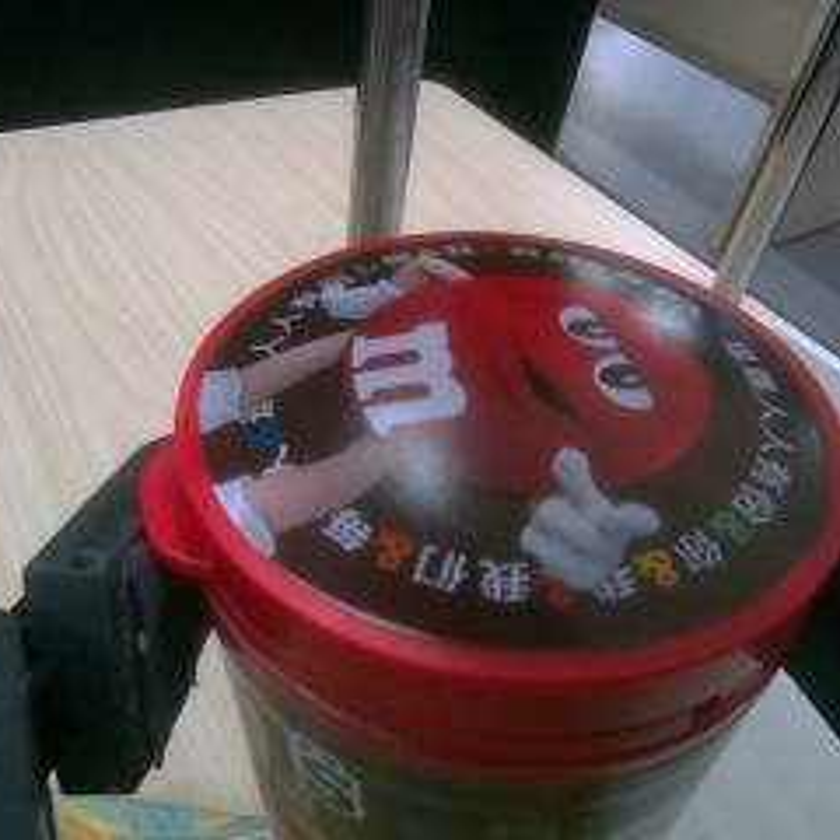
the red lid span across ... 6.1 centimeters
